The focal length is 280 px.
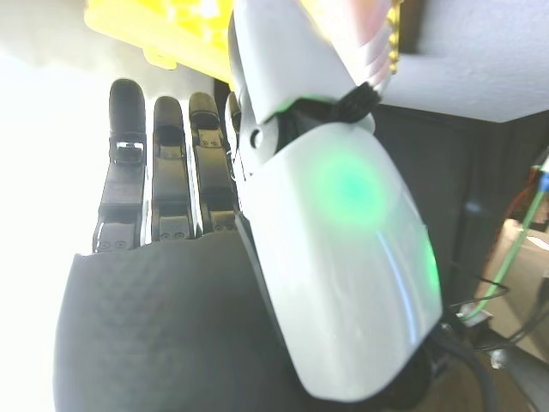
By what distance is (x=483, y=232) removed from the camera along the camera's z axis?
3.184ft

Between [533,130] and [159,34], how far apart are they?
1219 millimetres

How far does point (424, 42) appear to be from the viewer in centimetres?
28.0

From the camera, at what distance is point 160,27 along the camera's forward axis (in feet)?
0.698

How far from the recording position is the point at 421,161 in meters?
0.904

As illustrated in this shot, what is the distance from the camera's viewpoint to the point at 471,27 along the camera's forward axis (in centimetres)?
22.5

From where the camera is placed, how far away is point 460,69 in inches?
13.30

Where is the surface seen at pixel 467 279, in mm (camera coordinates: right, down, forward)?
(724, 221, 1004)

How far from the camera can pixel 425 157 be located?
905 millimetres

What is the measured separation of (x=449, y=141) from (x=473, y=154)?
11.3 centimetres

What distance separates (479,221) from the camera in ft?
3.171

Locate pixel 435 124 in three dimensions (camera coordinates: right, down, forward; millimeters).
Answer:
(530, -323, 890)

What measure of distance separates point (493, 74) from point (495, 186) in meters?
0.810

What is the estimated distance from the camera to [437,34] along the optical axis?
25.5cm

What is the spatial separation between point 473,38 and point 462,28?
2.2 centimetres

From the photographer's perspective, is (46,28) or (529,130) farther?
(529,130)

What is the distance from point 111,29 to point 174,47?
0.048 m

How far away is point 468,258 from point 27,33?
126.5 cm

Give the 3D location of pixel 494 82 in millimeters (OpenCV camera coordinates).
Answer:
(299, -189, 354)
